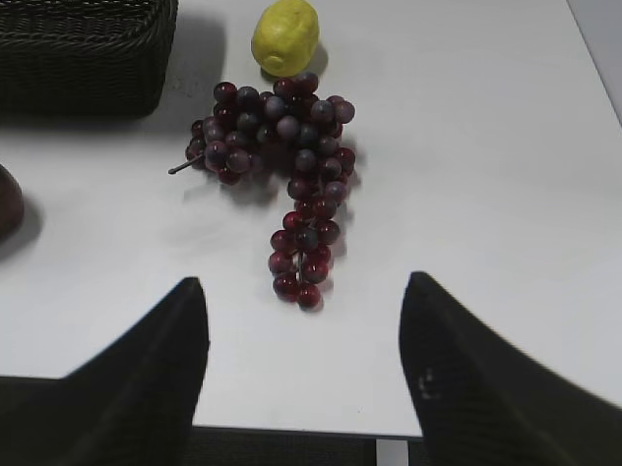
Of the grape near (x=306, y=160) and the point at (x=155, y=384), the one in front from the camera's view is the point at (x=155, y=384).
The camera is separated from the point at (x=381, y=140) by fifty-one centimetres.
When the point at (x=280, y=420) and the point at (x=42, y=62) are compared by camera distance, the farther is the point at (x=42, y=62).
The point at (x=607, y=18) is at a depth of sixty-one centimetres.
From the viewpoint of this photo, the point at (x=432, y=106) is fifty-three centimetres away.
